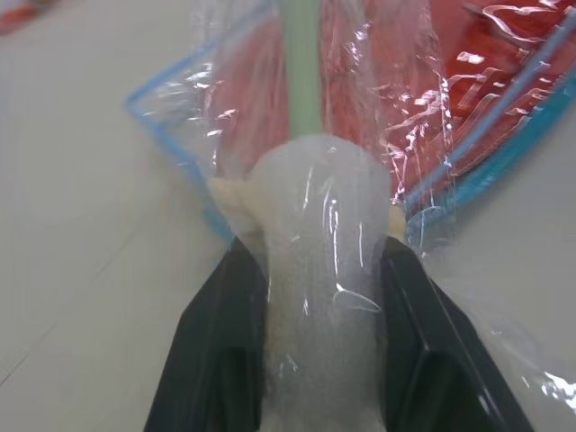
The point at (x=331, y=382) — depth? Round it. The depth is 7 cm.
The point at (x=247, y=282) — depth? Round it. The depth is 6 cm.
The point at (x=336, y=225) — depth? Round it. The depth is 7 cm.
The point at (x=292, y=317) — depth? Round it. The depth is 7 cm.
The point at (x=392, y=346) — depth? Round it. The depth is 6 cm.
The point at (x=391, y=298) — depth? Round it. The depth is 6 cm.
